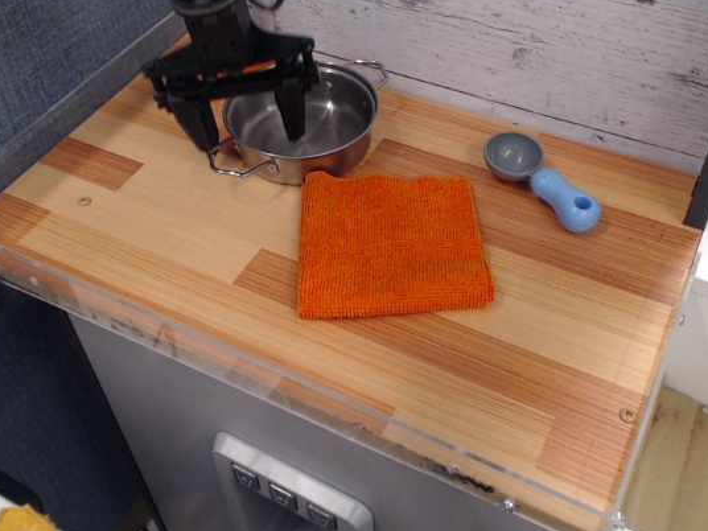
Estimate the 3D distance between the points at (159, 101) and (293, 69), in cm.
8.6
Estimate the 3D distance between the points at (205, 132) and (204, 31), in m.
0.077
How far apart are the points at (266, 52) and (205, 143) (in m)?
0.075
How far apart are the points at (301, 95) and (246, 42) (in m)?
0.046
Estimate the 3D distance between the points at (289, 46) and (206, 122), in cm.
7.8
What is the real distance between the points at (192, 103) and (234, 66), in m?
0.037
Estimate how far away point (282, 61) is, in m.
0.480
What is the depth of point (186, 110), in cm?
48.3
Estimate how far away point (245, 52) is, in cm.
45.8
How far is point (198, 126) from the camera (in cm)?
49.4
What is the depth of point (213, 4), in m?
0.429
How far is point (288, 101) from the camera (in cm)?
48.3
